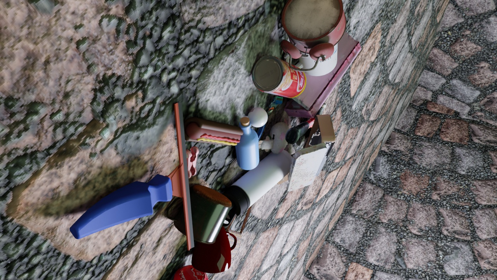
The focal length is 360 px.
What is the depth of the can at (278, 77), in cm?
69.2
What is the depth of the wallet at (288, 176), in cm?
101.9
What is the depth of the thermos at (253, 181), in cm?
85.4
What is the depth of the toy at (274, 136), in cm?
85.5
